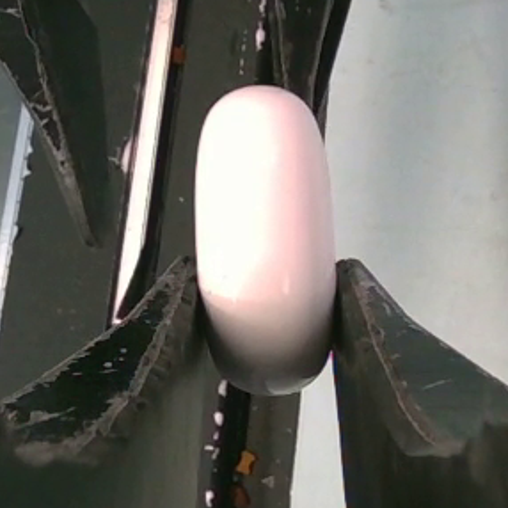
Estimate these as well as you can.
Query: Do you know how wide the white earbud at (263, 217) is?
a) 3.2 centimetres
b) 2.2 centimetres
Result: b
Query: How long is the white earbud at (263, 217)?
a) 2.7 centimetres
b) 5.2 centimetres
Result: b
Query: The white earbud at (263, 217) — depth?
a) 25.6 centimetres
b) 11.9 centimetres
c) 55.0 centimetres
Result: b
